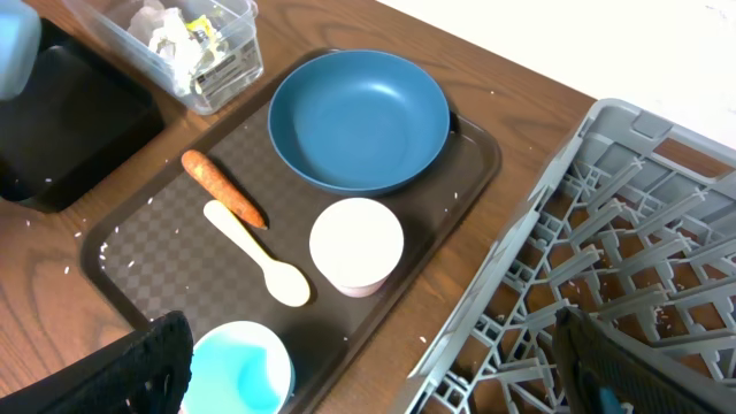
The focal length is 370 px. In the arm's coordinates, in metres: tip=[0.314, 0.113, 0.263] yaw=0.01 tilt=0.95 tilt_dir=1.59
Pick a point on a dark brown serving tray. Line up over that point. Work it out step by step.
Dark brown serving tray: pixel (169, 266)
Spot straight below the gripper: (368, 396)
Error right in the image ≈ -0.205 m
Error up in the image ≈ 0.117 m
Image right, in the arm's axes = (cos(yaw), sin(yaw)) = (cos(0.01), sin(0.01)) = (1.000, 0.010)
Image up, in the arm's axes = (-sin(yaw), cos(yaw)) = (-0.010, 1.000)
Move = error right · image right + error up · image up = -0.205 · (1.000, 0.010) + 0.117 · (-0.010, 1.000) = (-0.206, 0.115) m
Goal = tip + move = (0.314, 0.113) + (-0.206, 0.115) = (0.108, 0.228) m
Distance to move = √((-0.206)² + 0.115²) = 0.236 m
Lined up to begin with (within 0.02 m)? 0.236 ≥ 0.02, so no
